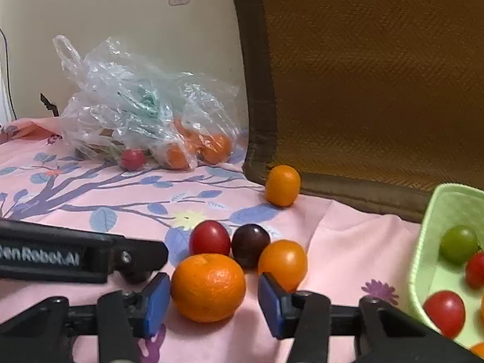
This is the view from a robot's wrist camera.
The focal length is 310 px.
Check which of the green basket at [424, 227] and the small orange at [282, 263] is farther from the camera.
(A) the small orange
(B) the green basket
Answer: (A)
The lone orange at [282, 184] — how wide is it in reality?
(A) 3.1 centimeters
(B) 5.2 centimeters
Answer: (A)
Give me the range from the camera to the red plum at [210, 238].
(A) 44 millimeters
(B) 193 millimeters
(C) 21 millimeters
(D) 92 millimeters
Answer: (B)
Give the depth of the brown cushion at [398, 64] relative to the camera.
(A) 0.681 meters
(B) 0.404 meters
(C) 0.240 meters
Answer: (C)
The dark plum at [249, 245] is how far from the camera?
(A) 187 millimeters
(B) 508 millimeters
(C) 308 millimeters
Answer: (A)
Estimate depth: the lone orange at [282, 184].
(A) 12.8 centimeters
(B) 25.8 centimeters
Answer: (B)
